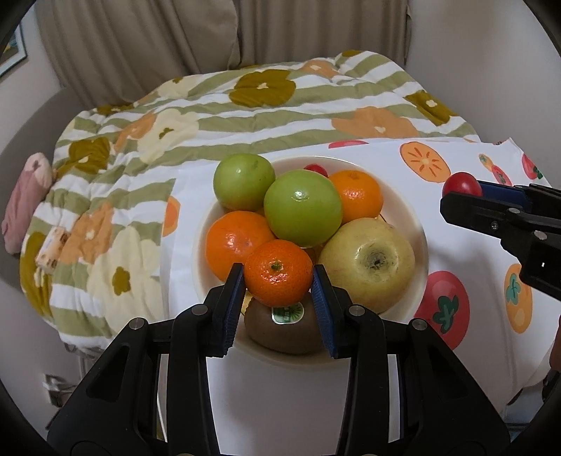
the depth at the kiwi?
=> Approximately 121 mm.
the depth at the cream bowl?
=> Approximately 165 mm.
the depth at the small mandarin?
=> Approximately 102 mm.
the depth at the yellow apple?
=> Approximately 120 mm.
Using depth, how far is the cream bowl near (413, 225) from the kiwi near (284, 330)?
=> Approximately 139 mm.
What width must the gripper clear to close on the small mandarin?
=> Approximately 35 mm.
